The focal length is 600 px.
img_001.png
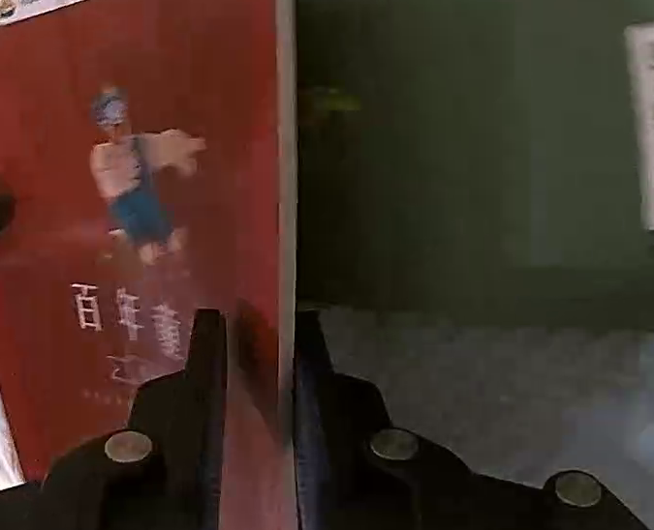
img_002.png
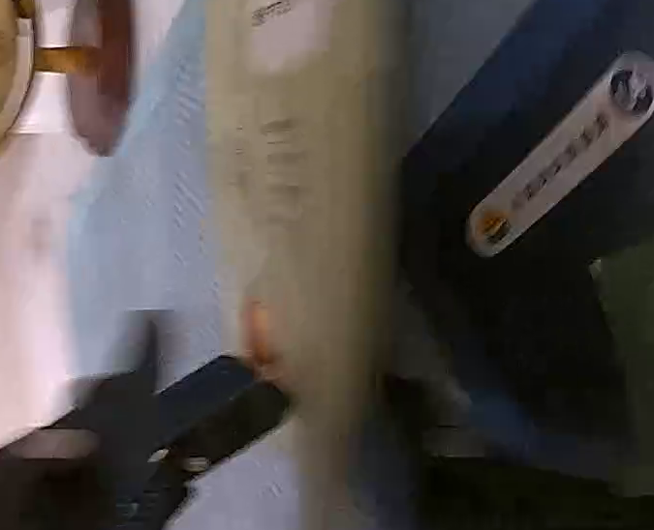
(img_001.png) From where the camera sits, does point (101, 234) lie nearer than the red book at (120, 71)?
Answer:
no
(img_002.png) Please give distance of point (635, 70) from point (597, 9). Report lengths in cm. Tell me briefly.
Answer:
Just about 1.6 centimetres.
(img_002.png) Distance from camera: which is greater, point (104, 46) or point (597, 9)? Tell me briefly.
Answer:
That would be point (104, 46).
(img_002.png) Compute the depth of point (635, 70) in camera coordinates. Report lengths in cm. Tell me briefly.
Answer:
About 10.6 centimetres from the camera.
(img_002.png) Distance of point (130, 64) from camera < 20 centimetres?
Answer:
no
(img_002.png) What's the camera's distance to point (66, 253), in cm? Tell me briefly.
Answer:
Maybe 56.4 centimetres.
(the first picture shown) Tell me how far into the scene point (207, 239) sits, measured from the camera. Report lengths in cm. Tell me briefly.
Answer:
Approximately 15.1 centimetres.
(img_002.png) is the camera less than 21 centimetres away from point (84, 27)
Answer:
no
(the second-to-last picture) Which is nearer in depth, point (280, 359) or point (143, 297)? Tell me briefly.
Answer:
Looks like point (280, 359).
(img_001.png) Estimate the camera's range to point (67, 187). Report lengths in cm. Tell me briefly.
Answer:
Its depth is about 19.3 centimetres.
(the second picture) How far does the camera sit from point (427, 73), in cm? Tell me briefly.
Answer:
15.3 centimetres or so.
